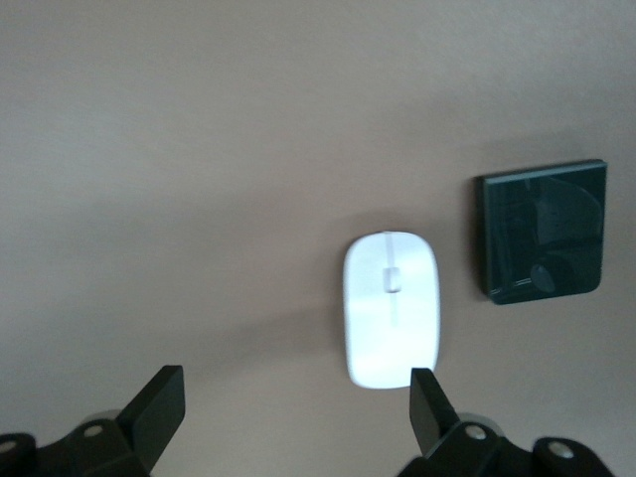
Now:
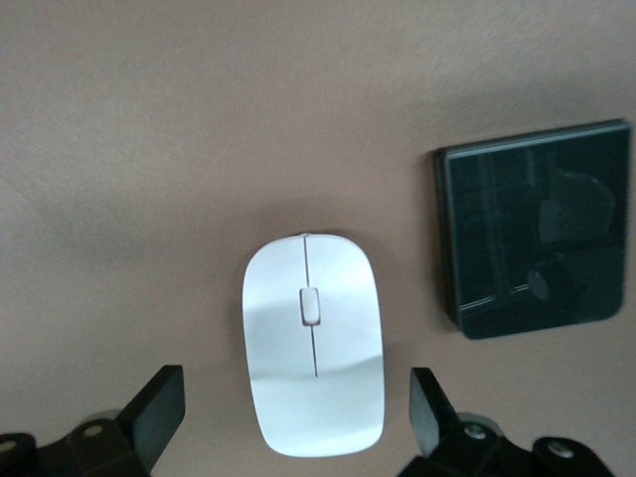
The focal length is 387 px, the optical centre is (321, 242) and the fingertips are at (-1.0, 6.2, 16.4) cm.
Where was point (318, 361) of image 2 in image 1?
[397, 316]
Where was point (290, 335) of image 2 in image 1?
[378, 298]
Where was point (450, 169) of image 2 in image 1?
[488, 191]
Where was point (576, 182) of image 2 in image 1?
[568, 189]
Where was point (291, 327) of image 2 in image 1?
[379, 293]
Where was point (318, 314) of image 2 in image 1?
[398, 285]
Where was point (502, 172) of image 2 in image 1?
[521, 192]
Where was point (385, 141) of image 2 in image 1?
[441, 170]
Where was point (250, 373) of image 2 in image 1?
[346, 320]
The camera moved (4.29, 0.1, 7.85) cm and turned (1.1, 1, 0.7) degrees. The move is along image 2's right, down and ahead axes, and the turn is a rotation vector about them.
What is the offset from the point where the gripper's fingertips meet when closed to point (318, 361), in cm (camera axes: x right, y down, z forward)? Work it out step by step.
Same point in image 1: (397, 316)
Lens distortion: small
With the camera's turn undone = (397, 316) rotated by (-1.1, -1, -0.7) degrees = (391, 323)
Shift in x = 391 - 318 = 73 px
Pixels from centre = 391 - 321 = 70 px
Depth = (focal length * move right - pixels from centre * move ahead) / shift = (387 * 4.29 - 70 * 7.85) / 73 = (1660.23 - 549.5) / 73 = 1110.73 / 73 = 15.2 cm
Right of the camera = (x - centre x) * depth / focal length = (318 - 321) * 15.2 / 387 = -0.1 cm
Down from the camera = (y - centre y) * depth / focal length = (361 - 242) * 15.2 / 387 = 4.7 cm
From the fingertips = (right, down, depth) - fingertips = (-0.1, 4.7, 15.2) - (-1.0, 6.2, 16.4) = (0.9, -1.5, -1.2) cm
Is that point where the fingertips would close? maybe
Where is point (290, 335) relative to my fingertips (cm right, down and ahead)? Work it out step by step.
Same point in image 1: (378, 298)
Lens distortion: small
With the camera's turn undone = (378, 298) rotated by (-1.1, -1, -0.7) degrees = (372, 305)
Shift in x = 372 - 290 = 82 px
Pixels from centre = 372 - 321 = 51 px
Depth = (focal length * move right - pixels from centre * move ahead) / shift = (387 * 4.29 - 51 * 7.85) / 82 = (1660.23 - 400.35) / 82 = 1259.88 / 82 = 15.4 cm
Right of the camera = (x - centre x) * depth / focal length = (290 - 321) * 15.4 / 387 = -1.2 cm
Down from the camera = (y - centre y) * depth / focal length = (335 - 242) * 15.4 / 387 = 3.7 cm
From the fingertips = (right, down, depth) - fingertips = (-1.2, 3.7, 15.4) - (-1.0, 6.2, 16.4) = (-0.2, -2.5, -1.0) cm
Is that point where the fingertips would close? no
